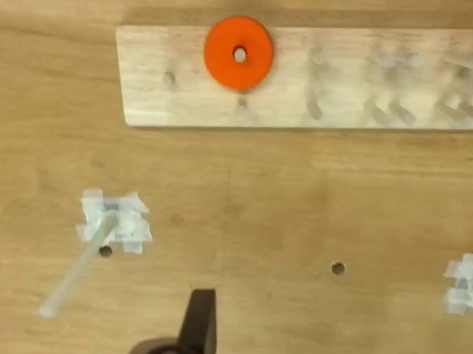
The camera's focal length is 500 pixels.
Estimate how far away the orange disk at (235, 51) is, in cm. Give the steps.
True span: about 3.7 cm
Edge pixels: (207, 37), (270, 68)
Span in the image = sqrt((270 - 207)^2 + (68 - 37)^2) = 70 px
Depth = focal length * true span / span in the image = 500 * 3.7 / 70 = 26.4 cm
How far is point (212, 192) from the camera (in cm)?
32.1
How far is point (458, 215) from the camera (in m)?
0.329
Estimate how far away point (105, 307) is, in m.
0.357
